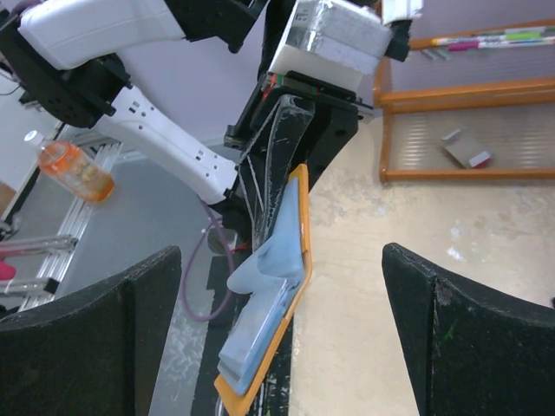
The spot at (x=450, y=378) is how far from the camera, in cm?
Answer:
I'd estimate 8.8 cm.
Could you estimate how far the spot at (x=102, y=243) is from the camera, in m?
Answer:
That's 0.773 m.
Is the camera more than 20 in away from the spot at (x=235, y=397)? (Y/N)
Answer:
N.
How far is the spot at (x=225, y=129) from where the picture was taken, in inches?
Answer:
Around 33.2 in.
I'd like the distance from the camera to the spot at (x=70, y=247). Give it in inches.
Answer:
Approximately 31.3 in.
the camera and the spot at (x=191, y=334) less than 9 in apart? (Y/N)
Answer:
N.
